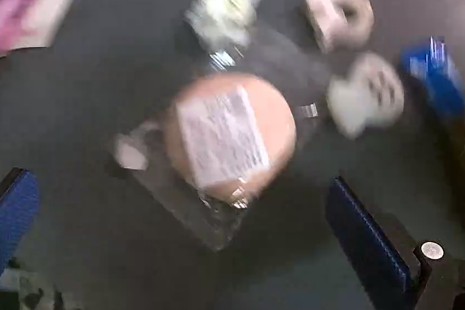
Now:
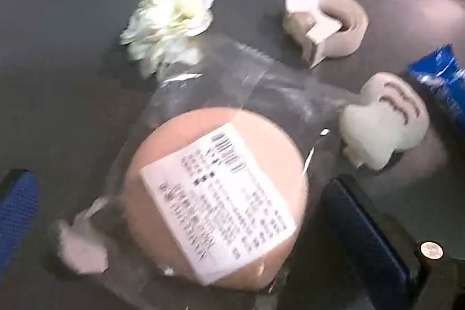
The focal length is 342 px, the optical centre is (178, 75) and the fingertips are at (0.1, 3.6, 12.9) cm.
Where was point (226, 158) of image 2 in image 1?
[234, 109]
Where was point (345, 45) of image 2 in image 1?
[351, 35]
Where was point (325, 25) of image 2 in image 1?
[331, 14]
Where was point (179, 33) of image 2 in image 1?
[230, 21]
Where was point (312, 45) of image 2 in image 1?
[320, 31]
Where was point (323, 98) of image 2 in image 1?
[317, 74]
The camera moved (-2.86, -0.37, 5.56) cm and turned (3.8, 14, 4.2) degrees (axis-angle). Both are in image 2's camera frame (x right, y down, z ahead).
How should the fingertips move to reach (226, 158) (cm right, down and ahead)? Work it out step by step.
Same point in image 1: (234, 109)
Lens distortion: small
Corrected for the turn = (234, 109) rotated by (-3.8, -14, -4.2) degrees = (153, 131)
Shift in x = 153 − 226 = -73 px
Pixels from centre = 153 − 178 = -25 px
Depth = (focal length × move right − pixels from centre × move ahead) ÷ shift = (342 × (-2.86) − (-25) × 5.56) ÷ (-73) = (-978.12 − (-139)) ÷ (-73) = -839.12 ÷ (-73) = 11.5 cm
Right of the camera = (x − centre x) × depth ÷ focal length = (226 − 178) × 11.5 ÷ 342 = 1.6 cm
Down from the camera = (y − centre y) × depth ÷ focal length = (158 − 75) × 11.5 ÷ 342 = 2.8 cm
Offset = (right, down, depth) − fingertips = (1.6, 2.8, 11.5) − (0.1, 3.6, 12.9) = (1.5, -0.8, -1.4) cm
Between the fingers? maybe
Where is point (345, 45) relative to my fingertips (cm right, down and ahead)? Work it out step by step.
Same point in image 1: (351, 35)
Lens distortion: noticeable, but triangulation still works here
Corrected for the turn = (351, 35) rotated by (-3.8, -14, -4.2) degrees = (253, 52)
Shift in x = 253 − 345 = -92 px
Pixels from centre = 253 − 178 = 75 px
Depth = (focal length × move right − pixels from centre × move ahead) ÷ shift = (342 × (-2.86) − 75 × 5.56) ÷ (-92) = (-978.12 − 417) ÷ (-92) = -1395.12 ÷ (-92) = 15.2 cm
Right of the camera ≈ 8.1 cm
Down from the camera ≈ -1.5 cm
Offset = (right, down, depth) − fingertips = (8.1, -1.5, 15.2) − (0.1, 3.6, 12.9) = (8.0, -5.1, 2.3) cm
Between the fingers? no
